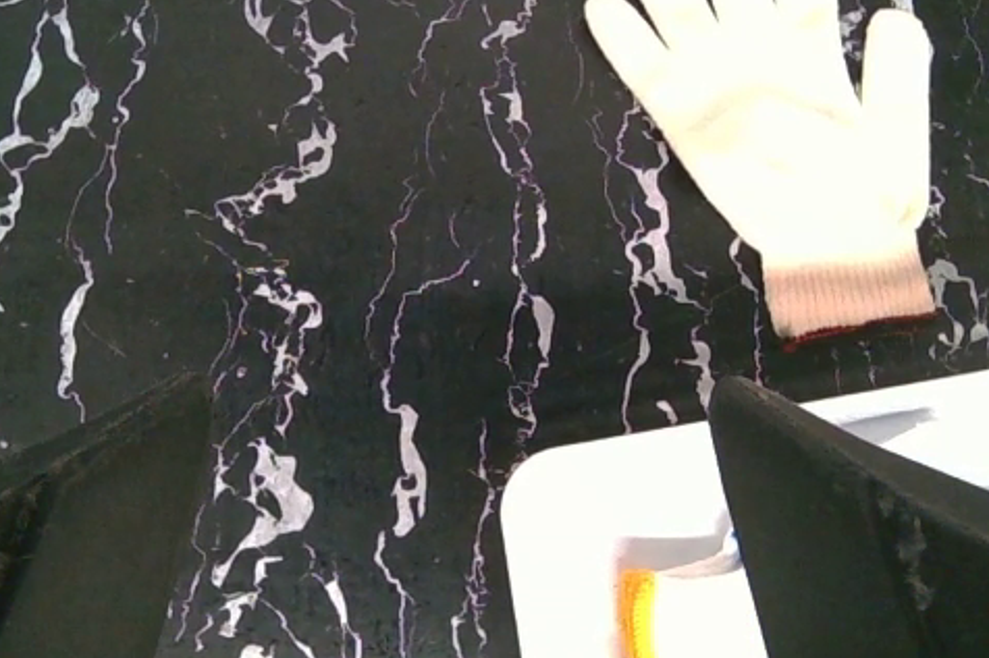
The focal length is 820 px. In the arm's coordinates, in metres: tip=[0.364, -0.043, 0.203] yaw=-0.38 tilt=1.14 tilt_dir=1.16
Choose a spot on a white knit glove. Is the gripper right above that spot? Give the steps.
White knit glove: pixel (809, 162)
Going straight down, the gripper lands at: (427, 462)
Offset right in the picture ~ 0.165 m
Offset up in the picture ~ 0.129 m
Picture right, in the arm's axes = (cos(yaw), sin(yaw)) = (cos(-0.38), sin(-0.38)) = (0.929, -0.371)
Picture up, in the arm's axes = (-sin(yaw), cos(yaw)) = (0.371, 0.929)
Move = offset right * picture right + offset up * picture up = 0.165 * (0.929, -0.371) + 0.129 * (0.371, 0.929) = (0.201, 0.059) m
New position = tip + move = (0.364, -0.043) + (0.201, 0.059) = (0.565, 0.016) m
Length of the move = sqrt(0.201**2 + 0.059**2) = 0.209 m
Lined up (within 0.02 m)? 0.209 >= 0.02, so no
